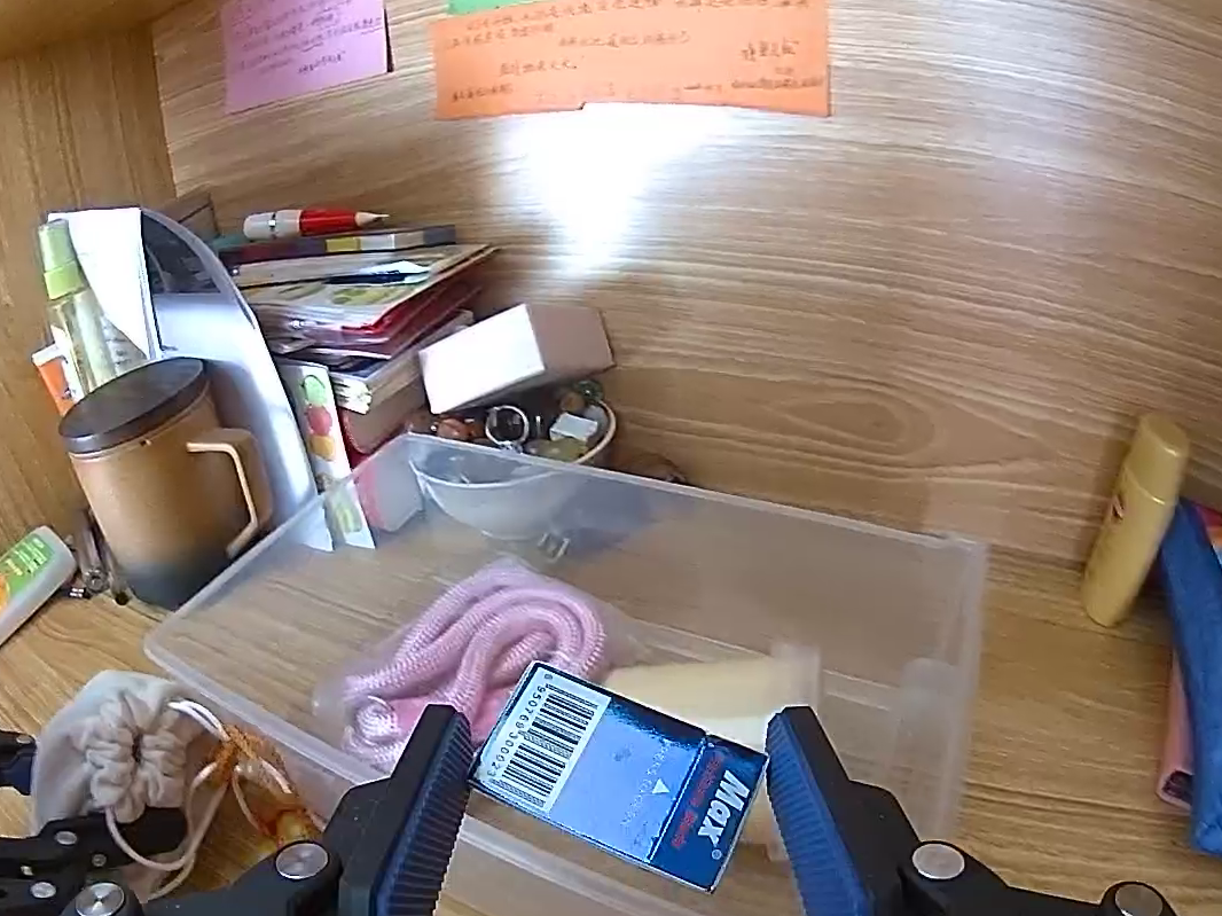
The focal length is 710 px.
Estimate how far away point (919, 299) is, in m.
0.296
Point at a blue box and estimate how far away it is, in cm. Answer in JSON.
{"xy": [625, 781], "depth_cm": 11.6}
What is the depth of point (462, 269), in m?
0.350
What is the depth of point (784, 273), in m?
0.317
